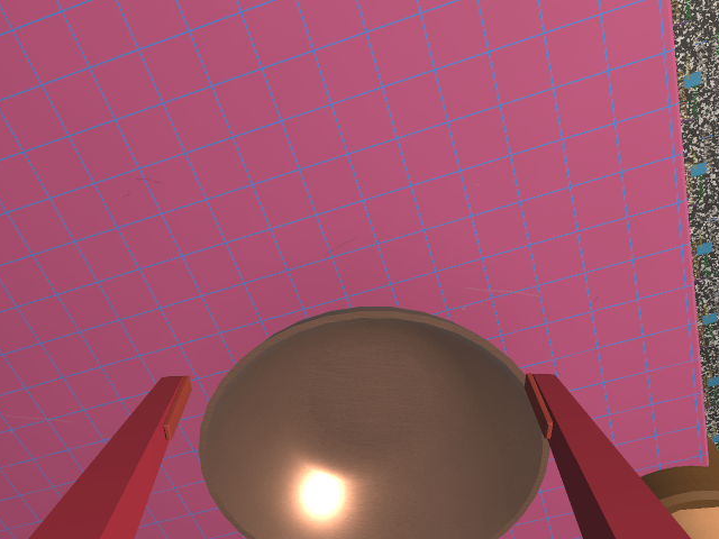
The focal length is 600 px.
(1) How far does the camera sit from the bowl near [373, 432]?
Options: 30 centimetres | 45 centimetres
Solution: 30 centimetres
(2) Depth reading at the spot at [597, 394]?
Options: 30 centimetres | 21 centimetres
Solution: 30 centimetres
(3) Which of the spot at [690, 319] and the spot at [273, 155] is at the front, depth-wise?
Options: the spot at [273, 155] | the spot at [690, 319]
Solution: the spot at [273, 155]
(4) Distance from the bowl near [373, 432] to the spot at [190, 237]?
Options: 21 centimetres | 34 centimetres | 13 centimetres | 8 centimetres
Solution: 13 centimetres
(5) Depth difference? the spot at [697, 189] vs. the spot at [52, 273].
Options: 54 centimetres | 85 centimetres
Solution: 85 centimetres
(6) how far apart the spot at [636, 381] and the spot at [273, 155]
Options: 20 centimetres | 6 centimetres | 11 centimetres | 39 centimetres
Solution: 20 centimetres
